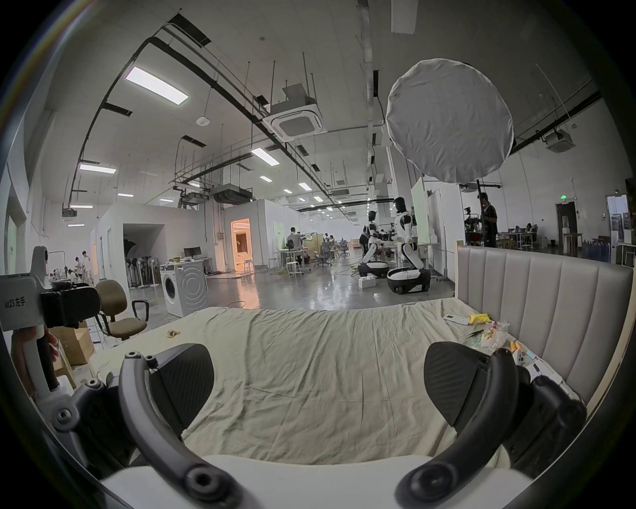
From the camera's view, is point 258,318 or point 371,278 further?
point 371,278

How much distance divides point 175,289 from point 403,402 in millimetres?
3031

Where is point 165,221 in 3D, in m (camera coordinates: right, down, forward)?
(-5.985, -1.282, 5.698)

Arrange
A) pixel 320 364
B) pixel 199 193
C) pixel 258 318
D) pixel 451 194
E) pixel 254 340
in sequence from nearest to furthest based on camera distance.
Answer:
pixel 320 364, pixel 254 340, pixel 258 318, pixel 451 194, pixel 199 193

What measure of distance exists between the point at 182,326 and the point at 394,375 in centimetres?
124.6

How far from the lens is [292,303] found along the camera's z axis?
3143mm

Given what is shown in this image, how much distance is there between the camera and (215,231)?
24.191ft

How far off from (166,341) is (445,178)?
2.047 m

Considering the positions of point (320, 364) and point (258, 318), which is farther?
point (258, 318)

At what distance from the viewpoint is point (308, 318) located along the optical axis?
1104 mm

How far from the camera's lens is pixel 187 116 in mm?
3768

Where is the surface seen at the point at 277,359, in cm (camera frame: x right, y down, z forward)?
(-16.6, 42.5, 67.4)

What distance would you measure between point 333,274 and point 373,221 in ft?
6.470

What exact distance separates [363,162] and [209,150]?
663.4 cm

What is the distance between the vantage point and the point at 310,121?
3.027 metres

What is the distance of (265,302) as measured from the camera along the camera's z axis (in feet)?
10.961

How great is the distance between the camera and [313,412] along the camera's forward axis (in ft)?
1.306

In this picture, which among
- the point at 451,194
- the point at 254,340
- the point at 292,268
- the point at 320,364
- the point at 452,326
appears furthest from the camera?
the point at 292,268

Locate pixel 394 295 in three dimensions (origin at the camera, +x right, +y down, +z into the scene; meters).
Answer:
(1.206, 0.650, 2.774)

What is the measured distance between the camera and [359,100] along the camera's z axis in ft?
14.607

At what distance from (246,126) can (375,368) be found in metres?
7.063

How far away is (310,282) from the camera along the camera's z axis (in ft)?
15.327
